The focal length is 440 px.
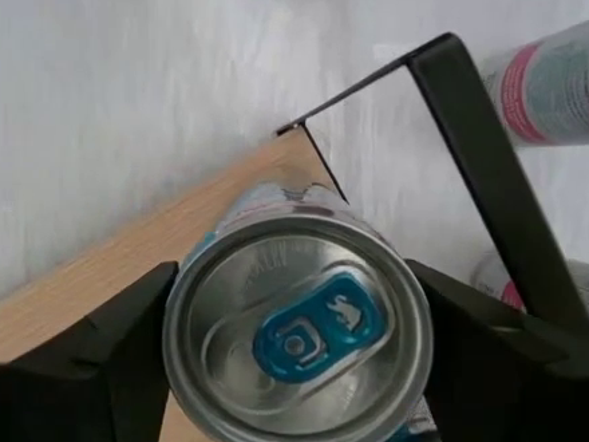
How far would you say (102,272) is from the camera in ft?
0.632

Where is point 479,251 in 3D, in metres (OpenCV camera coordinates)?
(0.112, 0.018, 0.279)

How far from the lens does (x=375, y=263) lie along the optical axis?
7.7 centimetres

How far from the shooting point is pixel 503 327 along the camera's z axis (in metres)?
0.078

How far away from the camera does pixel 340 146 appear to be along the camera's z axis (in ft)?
0.839

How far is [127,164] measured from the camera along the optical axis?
0.237 metres

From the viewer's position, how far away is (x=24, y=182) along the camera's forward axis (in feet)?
0.751

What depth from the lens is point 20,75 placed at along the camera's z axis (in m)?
0.221

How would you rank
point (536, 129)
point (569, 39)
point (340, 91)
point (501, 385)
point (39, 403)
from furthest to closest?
point (340, 91) > point (536, 129) > point (569, 39) > point (501, 385) > point (39, 403)

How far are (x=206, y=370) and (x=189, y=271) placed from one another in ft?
0.057

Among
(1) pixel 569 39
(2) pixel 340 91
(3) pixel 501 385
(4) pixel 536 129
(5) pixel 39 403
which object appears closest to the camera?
(5) pixel 39 403

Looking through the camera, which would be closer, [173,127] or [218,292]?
[218,292]

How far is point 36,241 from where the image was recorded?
23.4 cm

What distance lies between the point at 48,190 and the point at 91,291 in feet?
0.254

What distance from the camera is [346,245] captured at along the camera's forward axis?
7.7 cm

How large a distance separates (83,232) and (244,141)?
0.106 m

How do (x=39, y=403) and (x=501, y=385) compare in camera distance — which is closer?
(x=39, y=403)

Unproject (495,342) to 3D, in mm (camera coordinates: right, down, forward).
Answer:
(32, 20, 74)

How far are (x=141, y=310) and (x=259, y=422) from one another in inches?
1.11

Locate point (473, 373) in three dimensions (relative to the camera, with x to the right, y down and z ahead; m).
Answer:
(0.030, 0.026, 0.078)

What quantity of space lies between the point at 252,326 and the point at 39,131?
21.4 centimetres

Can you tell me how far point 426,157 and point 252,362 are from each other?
0.712 ft
